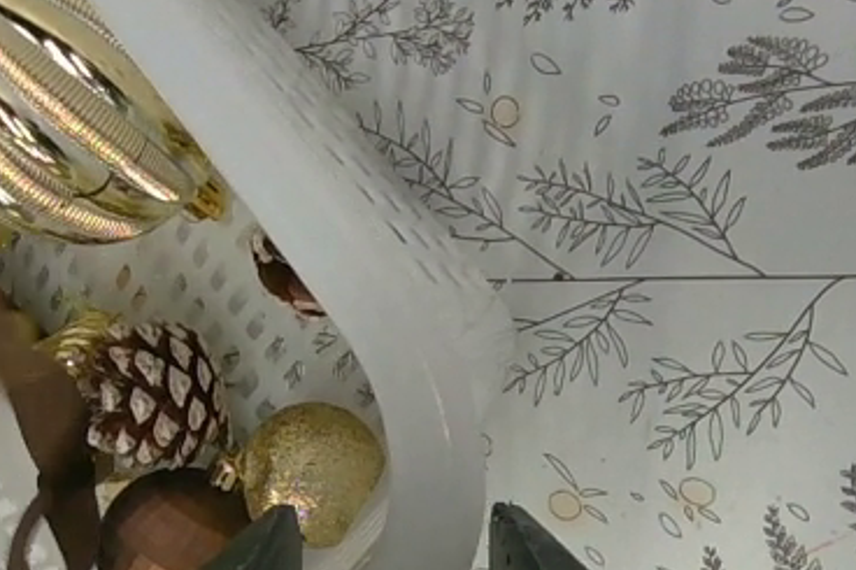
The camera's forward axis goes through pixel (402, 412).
what's the x/y/z offset of the pine cone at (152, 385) from the fingertips in millimetres? camera axes: x right, y down, z forward -66, -27, 97
Starting at the gripper's fingertips, how far do you go along each camera axis (x right, y down, z forward) to get to the brown ball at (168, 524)? Answer in millimetres as x, y, z. -62, 12, 101
